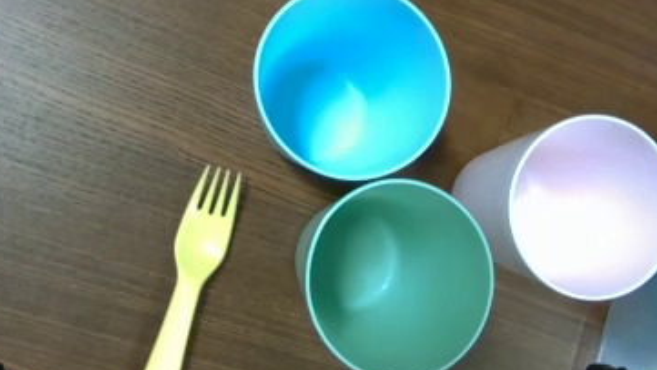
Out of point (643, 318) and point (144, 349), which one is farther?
point (643, 318)

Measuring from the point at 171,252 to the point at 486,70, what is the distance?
19.5 centimetres

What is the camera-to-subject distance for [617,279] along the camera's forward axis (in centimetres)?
25.2

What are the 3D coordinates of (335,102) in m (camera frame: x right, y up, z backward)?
(0.003, 0.043, -0.309)

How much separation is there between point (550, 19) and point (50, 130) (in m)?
0.276

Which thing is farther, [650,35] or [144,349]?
[650,35]

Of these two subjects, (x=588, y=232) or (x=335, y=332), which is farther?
(x=588, y=232)

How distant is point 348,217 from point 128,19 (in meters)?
0.150

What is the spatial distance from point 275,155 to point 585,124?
14.5 cm

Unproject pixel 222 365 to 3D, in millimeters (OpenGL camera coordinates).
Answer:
(-54, -91, -296)

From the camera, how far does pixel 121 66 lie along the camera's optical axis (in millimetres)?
290

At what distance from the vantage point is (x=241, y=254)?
0.299 meters

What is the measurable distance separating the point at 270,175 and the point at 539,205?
148 millimetres

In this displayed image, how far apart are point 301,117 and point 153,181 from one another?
81 millimetres

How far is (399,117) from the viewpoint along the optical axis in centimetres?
27.2

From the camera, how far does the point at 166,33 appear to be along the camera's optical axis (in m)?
0.295

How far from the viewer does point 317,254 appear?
302mm

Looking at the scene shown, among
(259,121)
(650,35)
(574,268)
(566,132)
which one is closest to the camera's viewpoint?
(566,132)

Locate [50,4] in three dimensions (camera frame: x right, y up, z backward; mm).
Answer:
(-138, 89, -284)

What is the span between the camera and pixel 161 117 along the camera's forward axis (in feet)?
0.963

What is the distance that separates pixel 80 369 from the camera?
28.2 centimetres

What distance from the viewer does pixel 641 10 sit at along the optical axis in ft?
1.152

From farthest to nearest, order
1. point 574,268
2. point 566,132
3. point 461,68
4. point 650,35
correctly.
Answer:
point 650,35
point 461,68
point 574,268
point 566,132
